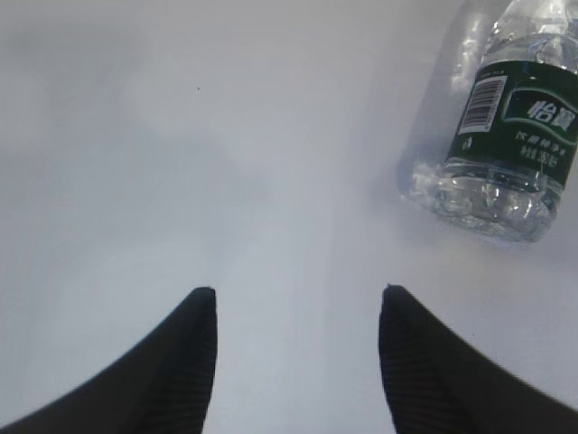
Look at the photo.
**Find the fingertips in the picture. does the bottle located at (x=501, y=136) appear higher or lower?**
In the picture, the bottle located at (x=501, y=136) appears higher than the fingertips.

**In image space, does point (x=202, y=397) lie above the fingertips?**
No.

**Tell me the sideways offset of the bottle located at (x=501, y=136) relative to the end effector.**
Should be 10.3 cm right.

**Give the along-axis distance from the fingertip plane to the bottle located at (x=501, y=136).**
The bottle located at (x=501, y=136): 12.0 cm.

